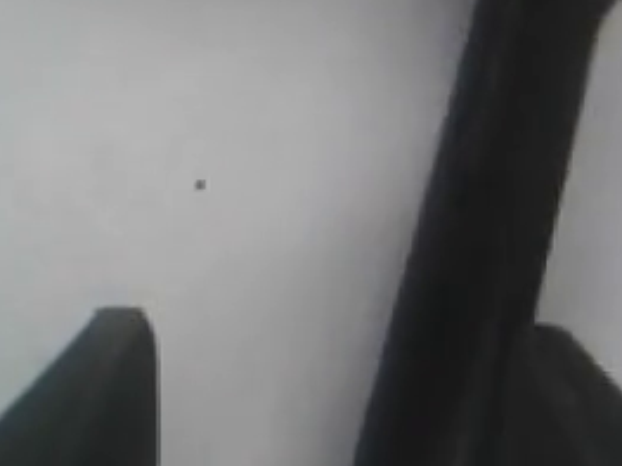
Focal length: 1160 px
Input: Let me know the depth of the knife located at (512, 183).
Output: ~16.4 cm
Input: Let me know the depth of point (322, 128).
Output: ~17.2 cm
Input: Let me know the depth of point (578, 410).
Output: ~10.5 cm
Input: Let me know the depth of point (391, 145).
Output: ~17.6 cm
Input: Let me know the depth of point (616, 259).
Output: ~19.5 cm
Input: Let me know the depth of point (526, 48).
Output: ~16.1 cm
